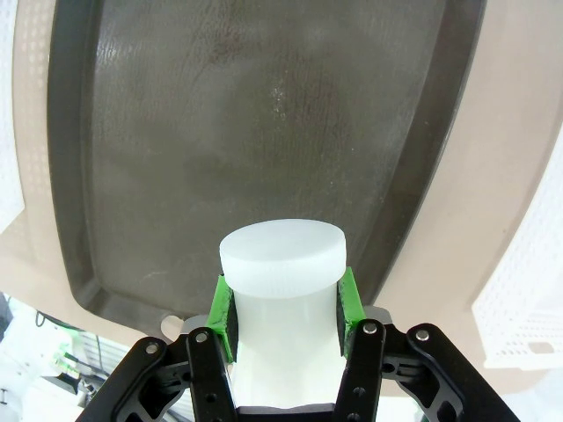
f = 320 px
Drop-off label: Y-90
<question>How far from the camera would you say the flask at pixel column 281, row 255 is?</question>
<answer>About 12.2 cm.</answer>
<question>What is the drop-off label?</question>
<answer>Y-90</answer>
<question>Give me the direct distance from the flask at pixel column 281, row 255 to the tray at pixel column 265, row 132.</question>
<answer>approx 12.0 cm</answer>
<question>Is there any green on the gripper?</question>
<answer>Yes, on its fingers.</answer>
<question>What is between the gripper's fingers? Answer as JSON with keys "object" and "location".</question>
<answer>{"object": "white container", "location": "between the gripper's fingers"}</answer>
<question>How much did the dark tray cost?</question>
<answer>The photo can't tell what the tray cost.</answer>
